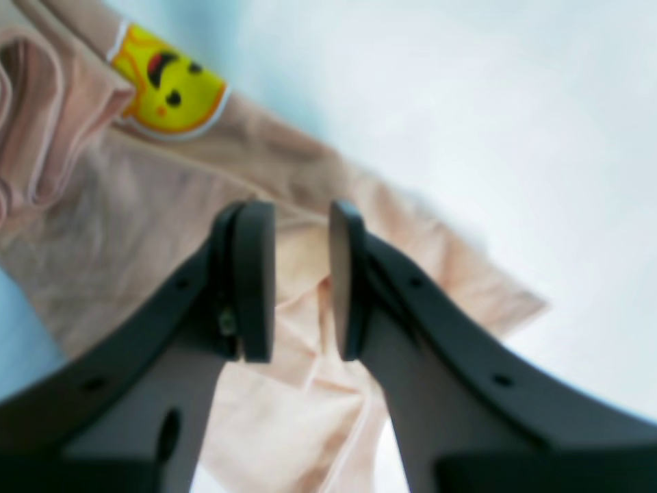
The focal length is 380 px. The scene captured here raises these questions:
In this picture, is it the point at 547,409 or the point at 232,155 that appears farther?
the point at 232,155

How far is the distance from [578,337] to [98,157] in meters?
0.298

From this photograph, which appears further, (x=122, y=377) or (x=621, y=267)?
(x=621, y=267)

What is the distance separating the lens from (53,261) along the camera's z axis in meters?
0.212

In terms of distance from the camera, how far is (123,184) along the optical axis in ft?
0.684

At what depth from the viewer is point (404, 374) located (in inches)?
3.10

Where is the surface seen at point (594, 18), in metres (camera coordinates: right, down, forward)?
(0.146, -0.125, 0.216)

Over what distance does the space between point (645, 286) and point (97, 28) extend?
13.68 inches

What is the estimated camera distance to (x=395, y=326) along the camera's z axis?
78 mm

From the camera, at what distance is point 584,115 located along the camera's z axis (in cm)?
22.0

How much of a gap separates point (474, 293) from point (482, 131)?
93 millimetres

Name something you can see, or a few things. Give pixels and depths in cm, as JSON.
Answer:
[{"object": "smiley", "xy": [171, 85], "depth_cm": 21.4}]

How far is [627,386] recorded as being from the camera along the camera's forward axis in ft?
0.741

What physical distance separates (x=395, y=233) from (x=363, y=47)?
109mm

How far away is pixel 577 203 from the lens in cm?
22.3

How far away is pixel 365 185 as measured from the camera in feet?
0.724

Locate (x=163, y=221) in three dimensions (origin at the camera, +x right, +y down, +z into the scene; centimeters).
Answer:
(-9.6, -1.4, 21.1)
